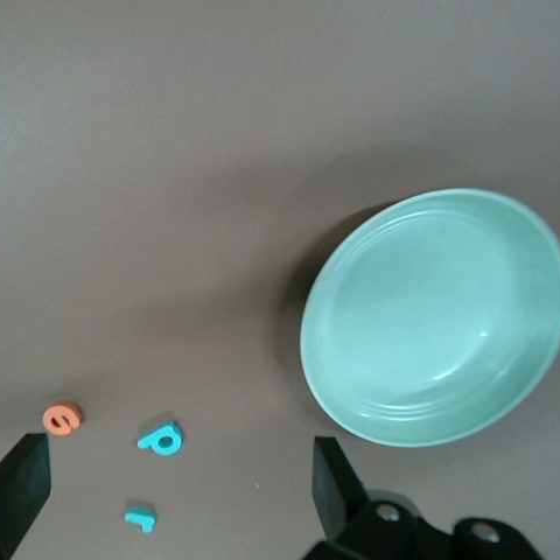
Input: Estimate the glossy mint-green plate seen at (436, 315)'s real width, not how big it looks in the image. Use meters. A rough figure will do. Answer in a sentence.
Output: The span of the glossy mint-green plate seen at (436, 315) from edge to edge is 0.20 m.
